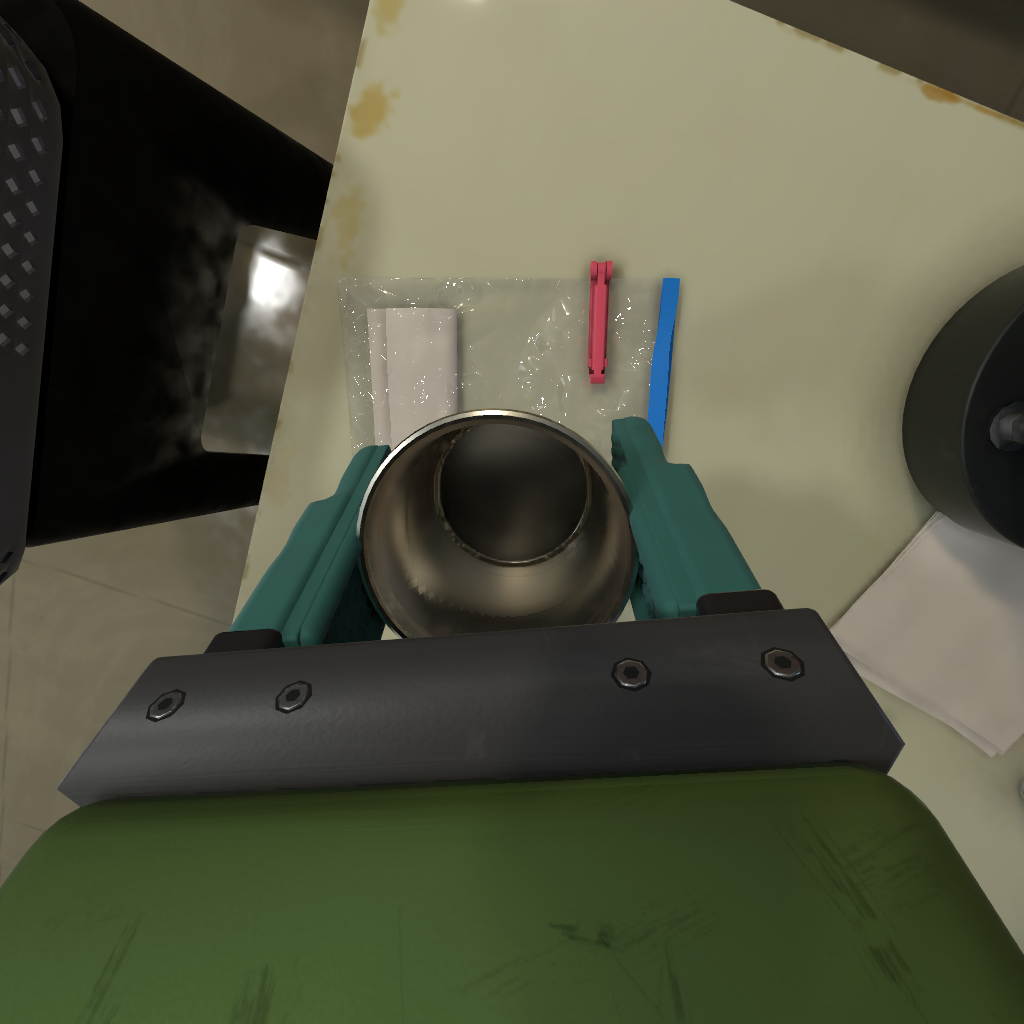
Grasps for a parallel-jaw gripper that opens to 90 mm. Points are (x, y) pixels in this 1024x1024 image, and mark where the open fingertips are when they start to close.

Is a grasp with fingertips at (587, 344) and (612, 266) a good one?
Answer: No

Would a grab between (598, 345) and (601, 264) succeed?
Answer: No

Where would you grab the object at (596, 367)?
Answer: [[575, 317], [625, 313]]

